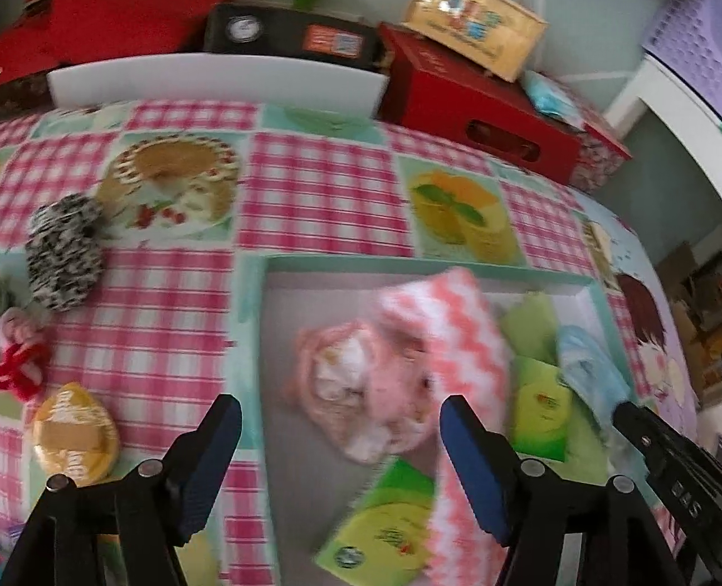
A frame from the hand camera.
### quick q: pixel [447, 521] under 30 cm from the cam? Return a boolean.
True

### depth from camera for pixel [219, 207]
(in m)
I'd say 0.21 m.

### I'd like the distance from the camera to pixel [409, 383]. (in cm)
Close to 15 cm.

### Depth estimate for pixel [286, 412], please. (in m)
Somewhere near 0.16 m.

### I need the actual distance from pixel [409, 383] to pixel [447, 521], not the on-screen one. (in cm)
Straight line: 7 cm.

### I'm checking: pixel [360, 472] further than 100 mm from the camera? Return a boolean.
True

